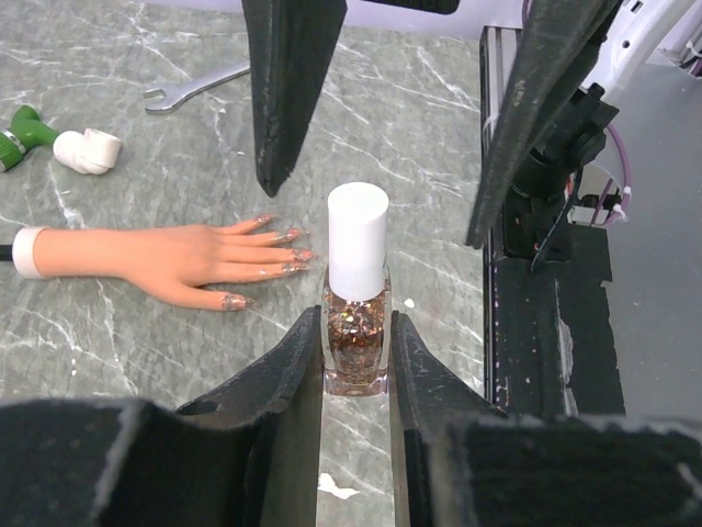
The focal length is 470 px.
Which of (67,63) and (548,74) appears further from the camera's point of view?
(67,63)

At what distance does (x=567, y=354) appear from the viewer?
429mm

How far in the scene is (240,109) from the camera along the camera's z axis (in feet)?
1.93

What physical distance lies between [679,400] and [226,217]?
474 mm

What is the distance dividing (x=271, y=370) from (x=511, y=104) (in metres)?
0.08

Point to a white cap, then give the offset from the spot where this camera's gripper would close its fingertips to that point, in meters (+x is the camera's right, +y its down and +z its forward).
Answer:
(358, 236), offset (-0.002, -0.025, -0.030)

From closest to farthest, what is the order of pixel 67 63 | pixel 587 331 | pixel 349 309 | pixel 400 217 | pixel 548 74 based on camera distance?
pixel 548 74 → pixel 349 309 → pixel 587 331 → pixel 400 217 → pixel 67 63

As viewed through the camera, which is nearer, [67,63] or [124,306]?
[124,306]

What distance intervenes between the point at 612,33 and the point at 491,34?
12.48 inches

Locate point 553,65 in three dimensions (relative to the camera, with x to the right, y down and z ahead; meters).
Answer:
(0.045, -0.044, 0.102)

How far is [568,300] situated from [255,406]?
0.44 metres

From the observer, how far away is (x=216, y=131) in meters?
0.57

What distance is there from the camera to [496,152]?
0.368 ft

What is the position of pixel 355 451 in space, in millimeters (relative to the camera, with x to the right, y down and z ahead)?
(5, 156, 392)

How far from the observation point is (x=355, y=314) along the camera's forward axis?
0.434 feet

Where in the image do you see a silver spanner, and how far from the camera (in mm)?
(184, 91), 598 mm

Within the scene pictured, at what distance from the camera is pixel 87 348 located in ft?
1.43

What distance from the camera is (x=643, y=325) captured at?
0.45m

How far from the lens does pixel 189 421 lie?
0.04m
